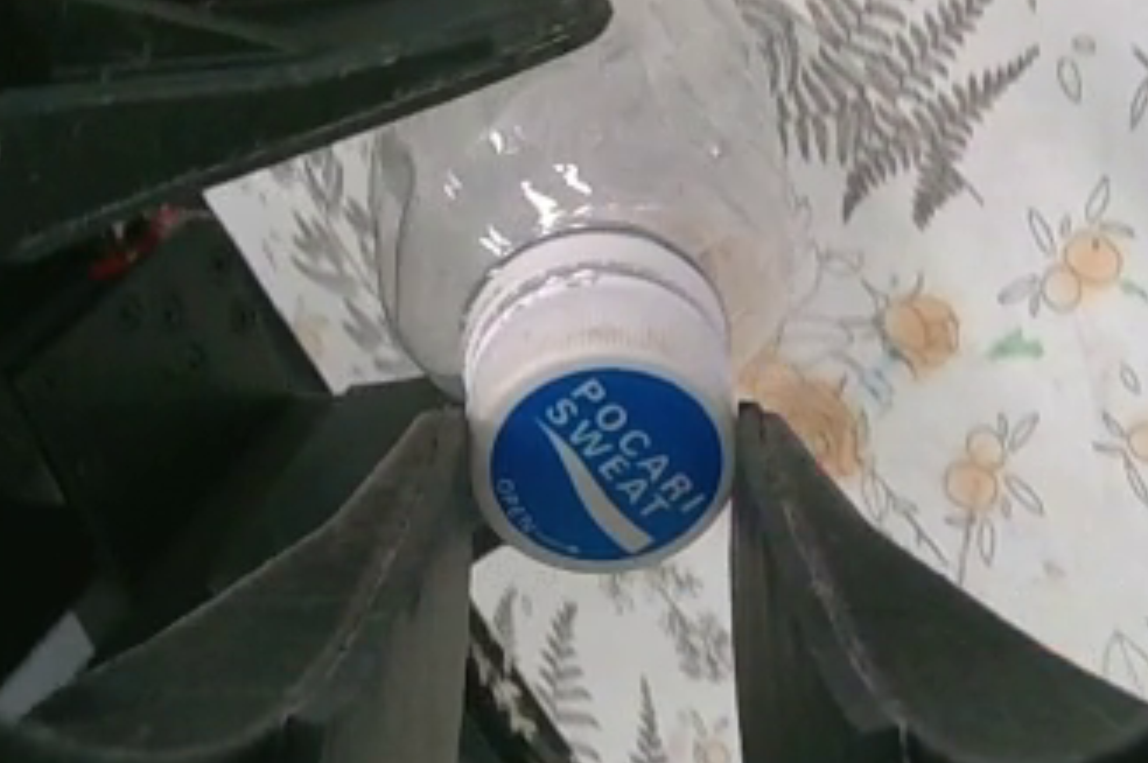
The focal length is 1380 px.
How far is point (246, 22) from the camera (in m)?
0.18
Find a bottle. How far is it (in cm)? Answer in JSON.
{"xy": [586, 250], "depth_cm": 15.4}
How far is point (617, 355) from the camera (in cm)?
13.8
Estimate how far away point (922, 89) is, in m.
0.33
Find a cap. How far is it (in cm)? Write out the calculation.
Pixel: (600, 400)
Edges: (583, 232), (617, 570)
Span in pixels = √((617 − 583)² + (570 − 232)²) = 340 px
Real span ≈ 3.7 cm
Depth = focal length × real span / span in pixels = 1380 × 3.7 / 340 = 15.0 cm
